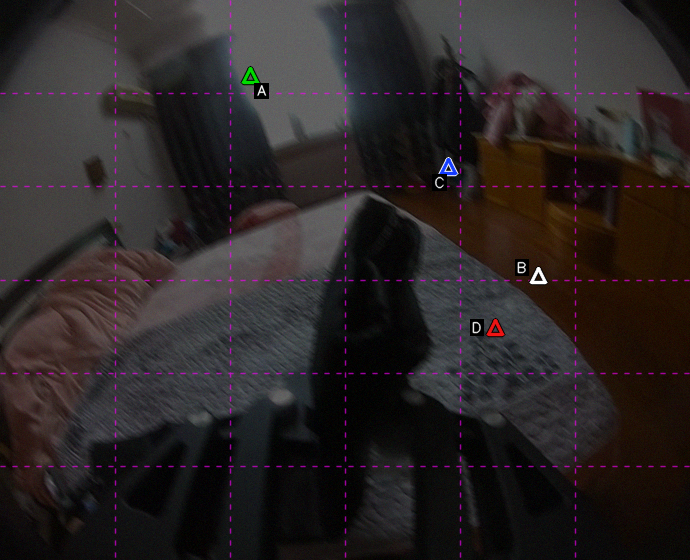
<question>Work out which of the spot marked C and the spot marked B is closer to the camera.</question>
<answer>the spot marked B</answer>
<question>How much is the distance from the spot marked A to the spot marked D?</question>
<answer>~11.7 feet</answer>
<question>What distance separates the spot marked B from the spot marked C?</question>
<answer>~7.7 feet</answer>
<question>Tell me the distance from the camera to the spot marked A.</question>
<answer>~7.7 feet</answer>
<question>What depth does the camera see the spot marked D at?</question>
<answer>~1.5 feet</answer>
